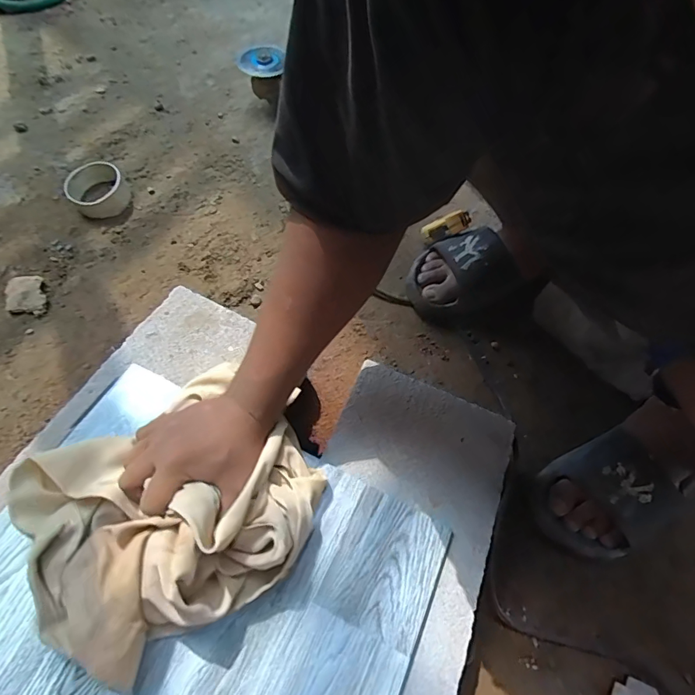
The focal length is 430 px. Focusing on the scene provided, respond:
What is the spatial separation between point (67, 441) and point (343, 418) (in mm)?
291

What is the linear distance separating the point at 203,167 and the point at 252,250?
21.2 cm

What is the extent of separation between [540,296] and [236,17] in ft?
3.136

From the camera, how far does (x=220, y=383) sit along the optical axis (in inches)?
18.39

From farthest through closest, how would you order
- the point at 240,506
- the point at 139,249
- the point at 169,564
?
the point at 139,249, the point at 240,506, the point at 169,564

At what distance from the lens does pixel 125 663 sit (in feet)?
1.085

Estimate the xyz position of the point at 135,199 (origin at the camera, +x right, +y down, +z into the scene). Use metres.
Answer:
(-0.366, -0.257, 0.749)

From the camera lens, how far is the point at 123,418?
46.9cm

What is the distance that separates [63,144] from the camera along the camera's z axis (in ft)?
2.617

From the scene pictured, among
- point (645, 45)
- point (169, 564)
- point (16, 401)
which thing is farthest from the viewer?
point (16, 401)

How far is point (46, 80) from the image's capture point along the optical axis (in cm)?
87.3

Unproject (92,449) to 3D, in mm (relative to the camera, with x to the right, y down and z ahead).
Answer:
(-242, 96, 411)

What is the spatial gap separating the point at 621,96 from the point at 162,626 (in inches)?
18.61

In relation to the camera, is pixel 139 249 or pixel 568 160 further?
pixel 139 249

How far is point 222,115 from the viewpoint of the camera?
0.848 m

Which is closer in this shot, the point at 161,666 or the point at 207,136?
the point at 161,666

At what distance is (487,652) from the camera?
0.468 meters

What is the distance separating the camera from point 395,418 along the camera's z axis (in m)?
0.502

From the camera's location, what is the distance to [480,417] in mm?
517

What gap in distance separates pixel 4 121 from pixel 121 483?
2.689 feet

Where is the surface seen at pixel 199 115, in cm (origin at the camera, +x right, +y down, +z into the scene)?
(-28.7, -45.0, 84.0)

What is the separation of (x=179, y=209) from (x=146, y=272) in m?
0.137

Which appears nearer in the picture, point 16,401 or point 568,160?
point 568,160
